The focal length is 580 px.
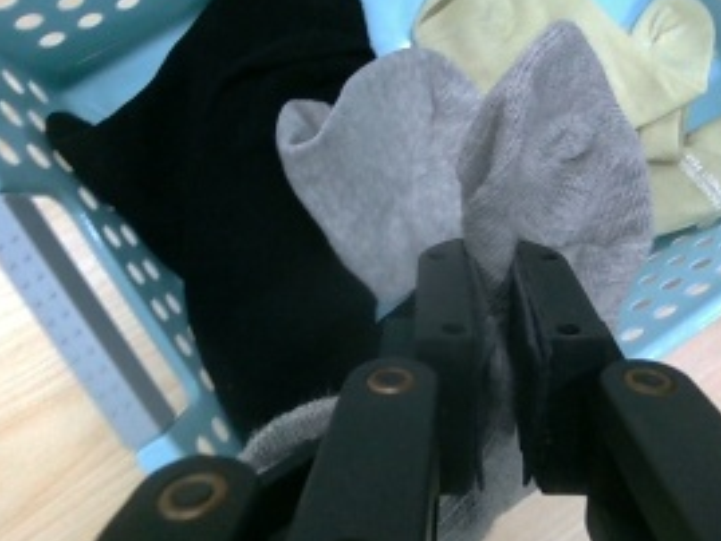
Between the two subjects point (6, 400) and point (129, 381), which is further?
point (6, 400)

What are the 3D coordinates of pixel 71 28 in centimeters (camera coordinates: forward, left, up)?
(22.1, 10.4, 8.8)

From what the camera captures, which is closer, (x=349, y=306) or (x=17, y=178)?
(x=17, y=178)

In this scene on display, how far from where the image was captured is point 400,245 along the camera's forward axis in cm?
23.4

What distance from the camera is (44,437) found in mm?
258

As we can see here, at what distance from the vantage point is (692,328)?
18.4cm

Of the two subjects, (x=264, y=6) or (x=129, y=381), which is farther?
(x=264, y=6)

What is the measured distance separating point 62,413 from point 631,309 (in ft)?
0.768

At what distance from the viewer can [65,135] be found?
20.4 cm

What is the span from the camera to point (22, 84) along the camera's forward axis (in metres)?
0.215

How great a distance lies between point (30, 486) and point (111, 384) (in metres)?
0.123

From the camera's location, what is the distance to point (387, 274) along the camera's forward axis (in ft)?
0.768

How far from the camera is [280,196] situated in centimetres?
23.9

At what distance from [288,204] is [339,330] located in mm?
56

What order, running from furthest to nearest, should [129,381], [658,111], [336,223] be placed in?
1. [658,111]
2. [336,223]
3. [129,381]

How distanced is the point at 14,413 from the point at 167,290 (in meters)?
0.088

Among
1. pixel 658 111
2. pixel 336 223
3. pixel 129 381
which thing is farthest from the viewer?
pixel 658 111

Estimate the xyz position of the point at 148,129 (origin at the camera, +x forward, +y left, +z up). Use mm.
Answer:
(218, 75, 51)

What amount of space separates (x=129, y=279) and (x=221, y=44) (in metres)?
0.098

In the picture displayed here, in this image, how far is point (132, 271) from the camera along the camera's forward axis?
0.211 m

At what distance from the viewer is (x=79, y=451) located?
25.9cm

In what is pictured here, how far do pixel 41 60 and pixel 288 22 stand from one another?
0.091m

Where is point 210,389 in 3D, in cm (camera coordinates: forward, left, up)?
(21.9, 5.3, -4.3)
